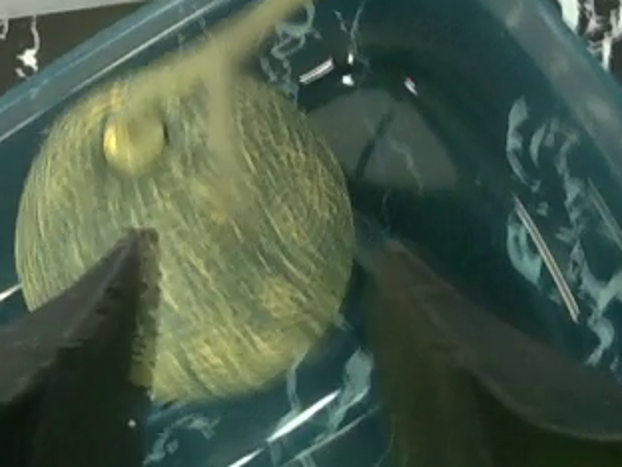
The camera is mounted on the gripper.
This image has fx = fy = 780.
[request] Next: depth of the point at (x=311, y=430) minus depth of the point at (x=62, y=350). Don't use digits.
[reply] Ten inches.
[request] Between the point at (x=232, y=114) and the point at (x=421, y=342), how far is it? Don't use digits.
[reply] Six inches.
[request] Tell me the distance between the point at (x=615, y=284) and the point at (x=409, y=304). Don't use digits.
[reply] Ten inches.
[request] please estimate depth for the point at (x=503, y=150)
Don't use digits.
[reply] Fourteen inches.
[request] How far back is the point at (x=232, y=114) relative to the point at (x=409, y=304), as seen by the camera? Don't use digits.
[reply] Five inches.
[request] Range to the point at (x=421, y=342)? Don't use digits.
[reply] Four inches.
[request] If I'm looking through this camera, how far away is the point at (x=615, y=284)? Don't use digits.
[reply] Thirteen inches.
[request] Length of the straight line joining the point at (x=311, y=430) and the point at (x=62, y=350)? Don't use digits.
[reply] Eleven inches.
